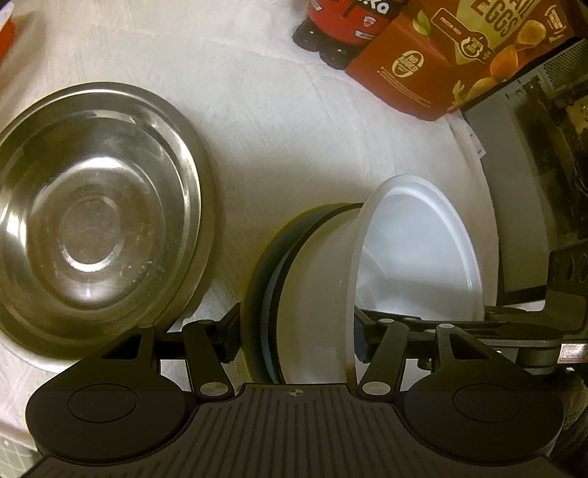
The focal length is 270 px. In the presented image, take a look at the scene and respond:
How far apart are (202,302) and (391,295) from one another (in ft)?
0.458

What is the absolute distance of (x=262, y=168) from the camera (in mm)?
232

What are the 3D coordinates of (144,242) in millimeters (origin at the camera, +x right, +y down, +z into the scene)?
(-103, 1, 167)

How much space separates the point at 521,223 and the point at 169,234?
0.432 meters

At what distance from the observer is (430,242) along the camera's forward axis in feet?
0.553

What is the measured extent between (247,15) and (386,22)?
0.552 ft

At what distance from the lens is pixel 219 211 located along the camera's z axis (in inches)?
8.17

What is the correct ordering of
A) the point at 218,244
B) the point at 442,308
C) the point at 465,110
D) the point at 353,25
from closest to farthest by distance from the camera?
the point at 442,308
the point at 218,244
the point at 353,25
the point at 465,110

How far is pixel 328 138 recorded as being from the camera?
0.274m

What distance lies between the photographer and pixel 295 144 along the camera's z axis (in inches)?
9.97

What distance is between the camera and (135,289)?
15.8 centimetres

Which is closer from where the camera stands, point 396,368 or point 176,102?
point 396,368

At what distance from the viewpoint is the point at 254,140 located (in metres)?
0.234

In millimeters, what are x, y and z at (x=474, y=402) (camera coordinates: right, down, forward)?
(43, 38, 46)

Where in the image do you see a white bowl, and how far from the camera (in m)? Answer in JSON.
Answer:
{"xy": [416, 253], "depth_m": 0.179}

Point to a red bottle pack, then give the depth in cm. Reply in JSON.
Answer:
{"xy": [342, 29], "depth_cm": 24.4}

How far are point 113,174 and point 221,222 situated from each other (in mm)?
92

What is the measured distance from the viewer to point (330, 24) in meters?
0.243

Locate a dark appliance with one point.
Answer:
(532,175)

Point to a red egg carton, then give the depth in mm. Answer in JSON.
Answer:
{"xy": [453, 63], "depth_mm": 234}

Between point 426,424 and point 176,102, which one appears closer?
point 426,424

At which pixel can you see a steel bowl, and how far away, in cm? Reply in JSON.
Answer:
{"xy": [92, 220], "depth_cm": 15.3}
